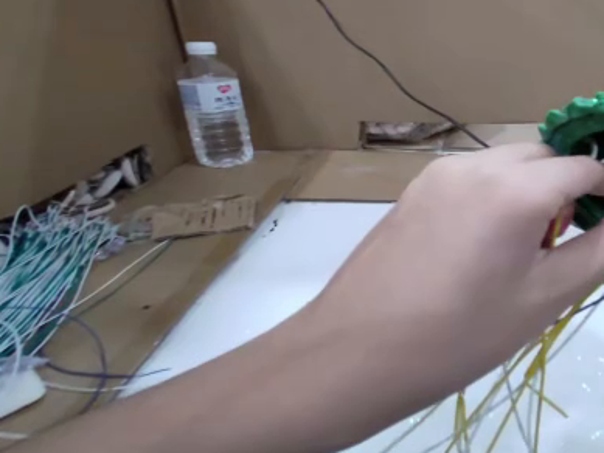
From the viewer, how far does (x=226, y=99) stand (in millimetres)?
663

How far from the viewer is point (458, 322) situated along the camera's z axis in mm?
124

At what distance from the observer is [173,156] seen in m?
0.741

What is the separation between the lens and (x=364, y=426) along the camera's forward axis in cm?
14.0

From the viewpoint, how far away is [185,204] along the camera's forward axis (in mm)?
608

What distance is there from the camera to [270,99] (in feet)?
2.357
